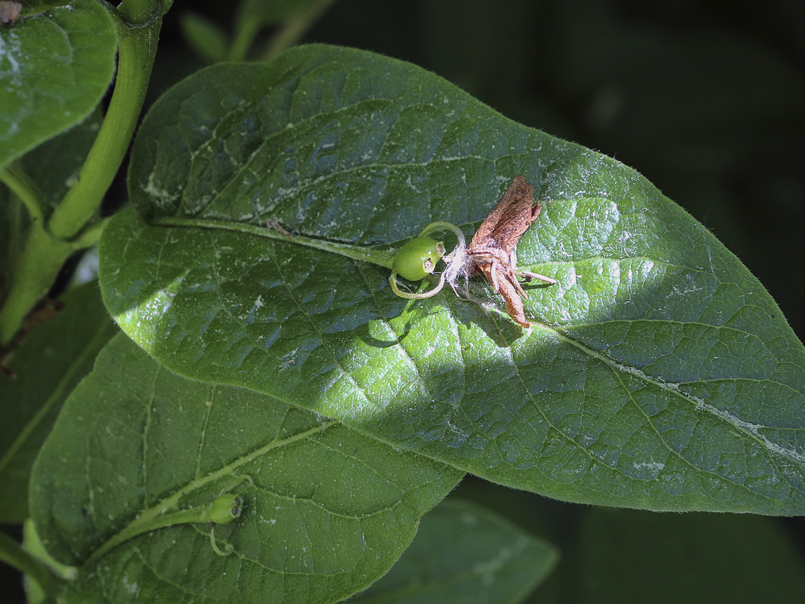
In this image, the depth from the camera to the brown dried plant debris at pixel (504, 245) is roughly 12 centimetres.
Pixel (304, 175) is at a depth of 12 centimetres.
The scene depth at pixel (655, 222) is 12 centimetres.
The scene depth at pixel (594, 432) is 11 centimetres.
